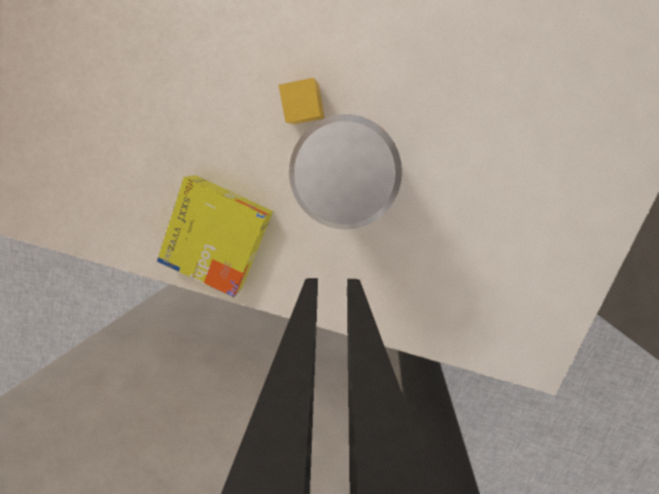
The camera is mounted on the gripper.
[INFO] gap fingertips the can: 9 centimeters.
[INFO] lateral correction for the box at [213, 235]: 11 centimeters to the left.
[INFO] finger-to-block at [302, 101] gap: 20 centimeters.
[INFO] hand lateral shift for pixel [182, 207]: 13 centimeters to the left.
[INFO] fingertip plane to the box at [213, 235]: 15 centimeters.
